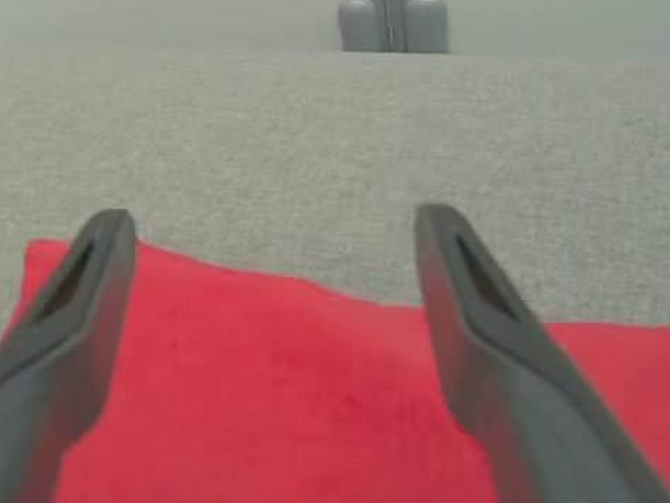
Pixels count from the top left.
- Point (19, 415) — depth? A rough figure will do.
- I'd estimate 71 mm.
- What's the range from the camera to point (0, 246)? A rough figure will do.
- Somewhere near 306 mm.
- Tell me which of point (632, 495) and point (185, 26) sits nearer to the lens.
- Looks like point (632, 495).
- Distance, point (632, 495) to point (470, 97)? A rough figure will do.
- I'd say 296 mm.
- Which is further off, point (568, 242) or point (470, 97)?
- My answer is point (470, 97).
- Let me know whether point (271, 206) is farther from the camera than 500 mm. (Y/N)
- N
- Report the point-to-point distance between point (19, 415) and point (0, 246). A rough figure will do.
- I'd say 264 mm.
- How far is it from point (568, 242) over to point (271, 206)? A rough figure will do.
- They're about 116 mm apart.
